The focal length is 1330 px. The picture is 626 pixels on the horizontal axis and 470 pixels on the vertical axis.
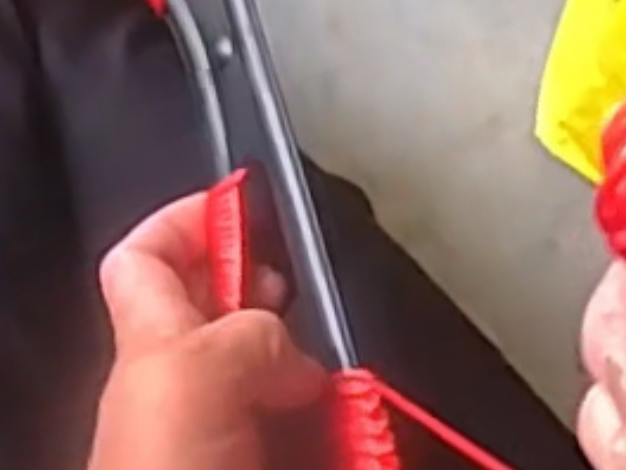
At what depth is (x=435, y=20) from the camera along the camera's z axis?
0.806 metres

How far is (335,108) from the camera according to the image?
787 mm

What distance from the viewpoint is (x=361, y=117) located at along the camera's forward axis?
788 mm

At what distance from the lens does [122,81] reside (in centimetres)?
48.1

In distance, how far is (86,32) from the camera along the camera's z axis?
51.0 cm

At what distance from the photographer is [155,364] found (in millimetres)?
339

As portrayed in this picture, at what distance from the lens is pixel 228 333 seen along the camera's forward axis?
0.341 m

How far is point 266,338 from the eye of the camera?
0.346 meters

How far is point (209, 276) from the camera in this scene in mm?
425
